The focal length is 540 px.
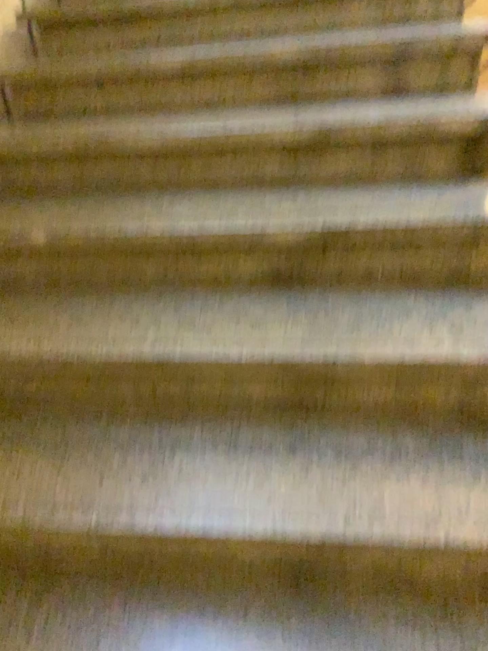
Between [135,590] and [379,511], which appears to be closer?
[379,511]

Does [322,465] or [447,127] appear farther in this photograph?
[447,127]

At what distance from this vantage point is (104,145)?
158 centimetres

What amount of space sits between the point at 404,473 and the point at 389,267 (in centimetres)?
50

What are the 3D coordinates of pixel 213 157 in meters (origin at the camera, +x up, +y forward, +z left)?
(0.46, 1.54, 0.08)

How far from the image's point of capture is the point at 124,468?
1115 mm

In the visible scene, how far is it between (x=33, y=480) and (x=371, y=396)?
73 cm

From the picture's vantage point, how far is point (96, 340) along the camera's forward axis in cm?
124

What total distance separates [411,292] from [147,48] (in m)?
1.34

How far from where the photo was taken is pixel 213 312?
132 centimetres

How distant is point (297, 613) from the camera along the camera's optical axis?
3.24 feet

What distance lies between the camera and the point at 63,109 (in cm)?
182

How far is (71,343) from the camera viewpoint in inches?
48.9

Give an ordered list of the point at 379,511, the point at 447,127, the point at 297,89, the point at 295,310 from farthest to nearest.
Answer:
the point at 297,89 > the point at 447,127 > the point at 295,310 > the point at 379,511

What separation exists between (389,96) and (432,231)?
2.09 ft

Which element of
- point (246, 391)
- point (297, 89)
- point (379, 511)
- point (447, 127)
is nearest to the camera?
point (379, 511)

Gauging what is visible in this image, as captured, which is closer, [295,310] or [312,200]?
[295,310]

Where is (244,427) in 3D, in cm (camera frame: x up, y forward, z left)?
(-24, 119, 0)

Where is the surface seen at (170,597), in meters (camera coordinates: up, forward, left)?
(-0.54, 1.03, 0.14)

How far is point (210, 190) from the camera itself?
1.57 metres

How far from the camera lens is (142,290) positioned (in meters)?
1.45

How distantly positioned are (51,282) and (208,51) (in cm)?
103

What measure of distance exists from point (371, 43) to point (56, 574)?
1806 millimetres
